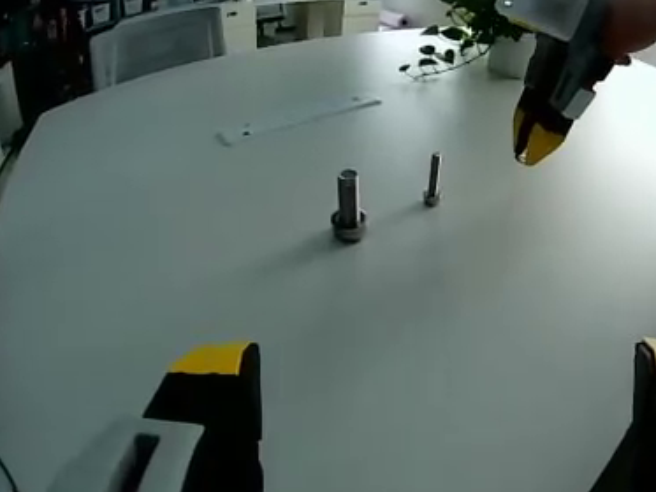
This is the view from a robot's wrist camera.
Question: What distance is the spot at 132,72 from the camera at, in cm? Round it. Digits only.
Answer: 94

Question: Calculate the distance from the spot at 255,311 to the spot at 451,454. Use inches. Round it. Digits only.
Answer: 7

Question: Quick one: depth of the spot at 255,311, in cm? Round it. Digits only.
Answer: 31

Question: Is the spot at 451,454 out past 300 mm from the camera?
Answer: No

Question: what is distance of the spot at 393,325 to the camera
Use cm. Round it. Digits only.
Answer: 29

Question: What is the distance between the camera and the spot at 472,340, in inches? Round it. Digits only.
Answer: 11

